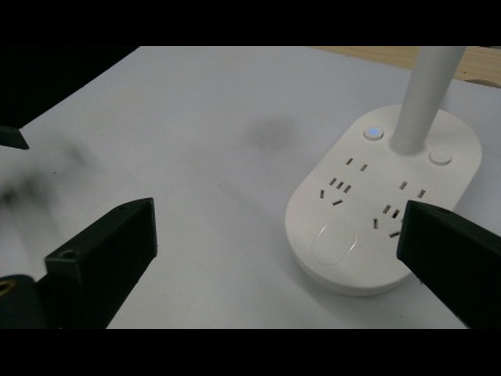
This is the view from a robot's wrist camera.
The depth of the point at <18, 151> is 41.7 cm.
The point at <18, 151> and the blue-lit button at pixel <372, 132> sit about 52.4 cm from each other.
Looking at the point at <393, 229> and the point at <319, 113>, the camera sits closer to the point at <393, 229>.
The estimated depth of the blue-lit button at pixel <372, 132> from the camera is 21.8 cm.
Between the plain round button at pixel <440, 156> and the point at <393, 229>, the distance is 7.1 cm.
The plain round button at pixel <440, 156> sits 18.9 cm from the camera.
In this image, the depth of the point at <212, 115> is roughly 33.6 cm.
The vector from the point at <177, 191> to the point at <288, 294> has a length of 15.9 cm.
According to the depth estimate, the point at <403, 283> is 17.9 cm from the camera.
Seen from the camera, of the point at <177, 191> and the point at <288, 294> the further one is the point at <177, 191>.
